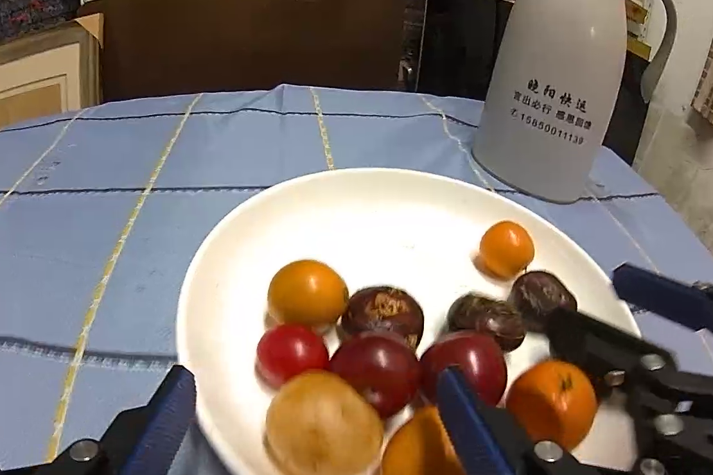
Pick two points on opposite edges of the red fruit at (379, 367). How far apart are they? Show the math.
Physical size: about 3.5 cm
Edge pixels: (348, 338), (413, 398)
Size in pixels = sqrt((413 - 348)^2 + (398 - 338)^2) = 88 px
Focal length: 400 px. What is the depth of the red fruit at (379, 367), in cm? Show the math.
Distance from the camera = focal length * physical size / size in pixels = 400 * 3.5 / 88 = 15.9 cm
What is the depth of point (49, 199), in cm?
28.9
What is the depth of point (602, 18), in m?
0.231
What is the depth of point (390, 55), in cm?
97.8
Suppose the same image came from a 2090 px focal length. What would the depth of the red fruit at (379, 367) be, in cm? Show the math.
Distance from the camera = focal length * physical size / size in pixels = 2090 * 3.5 / 88 = 83.1 cm
